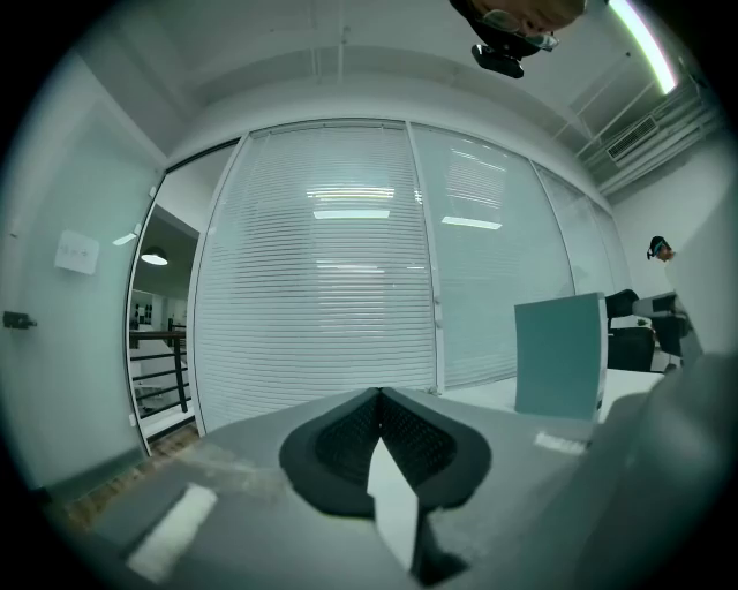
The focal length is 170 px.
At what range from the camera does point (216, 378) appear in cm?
57.1

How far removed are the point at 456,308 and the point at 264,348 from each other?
79.1 centimetres

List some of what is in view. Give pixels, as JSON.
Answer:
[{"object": "folder", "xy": [562, 354]}]

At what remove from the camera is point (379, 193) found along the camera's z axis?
767mm

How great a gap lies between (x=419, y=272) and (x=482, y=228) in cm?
43.6

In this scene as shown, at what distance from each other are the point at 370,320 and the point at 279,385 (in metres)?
0.441

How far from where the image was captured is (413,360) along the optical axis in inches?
24.87

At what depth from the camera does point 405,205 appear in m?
0.758

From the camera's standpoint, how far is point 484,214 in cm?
77.2

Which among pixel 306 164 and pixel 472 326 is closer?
pixel 472 326

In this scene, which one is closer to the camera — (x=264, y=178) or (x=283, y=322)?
(x=283, y=322)

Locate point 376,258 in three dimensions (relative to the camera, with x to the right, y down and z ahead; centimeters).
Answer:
(2.2, -15.2, 70.2)

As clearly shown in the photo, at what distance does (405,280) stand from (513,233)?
2.312 feet

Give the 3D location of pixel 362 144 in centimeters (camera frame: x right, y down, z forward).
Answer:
(-5.0, -89.4, 83.7)

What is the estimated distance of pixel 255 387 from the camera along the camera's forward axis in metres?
0.579

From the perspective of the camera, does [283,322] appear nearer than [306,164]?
Yes

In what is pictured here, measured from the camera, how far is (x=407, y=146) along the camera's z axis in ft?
2.775

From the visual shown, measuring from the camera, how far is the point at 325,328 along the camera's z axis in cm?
64.0
